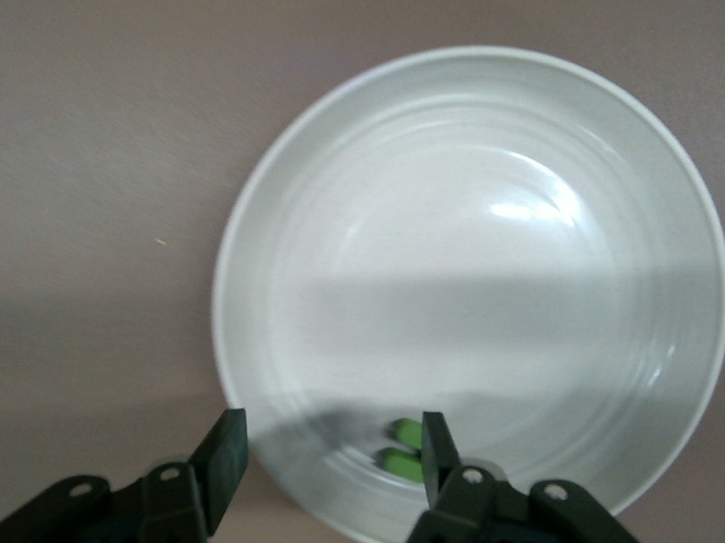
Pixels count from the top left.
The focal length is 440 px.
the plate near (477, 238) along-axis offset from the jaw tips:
0.028 metres
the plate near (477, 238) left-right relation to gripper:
right
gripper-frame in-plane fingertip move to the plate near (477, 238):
right: 0.058 metres / up: 0.072 metres
